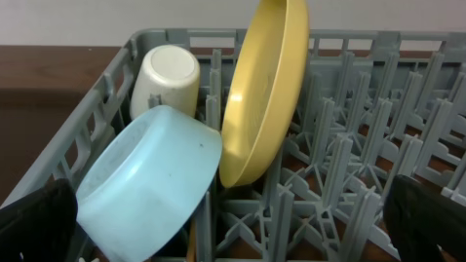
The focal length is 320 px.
the yellow plate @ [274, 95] sideways correction - Right 0.029 metres
jaw tips to the yellow plate forward along the tool axis - 0.100 metres
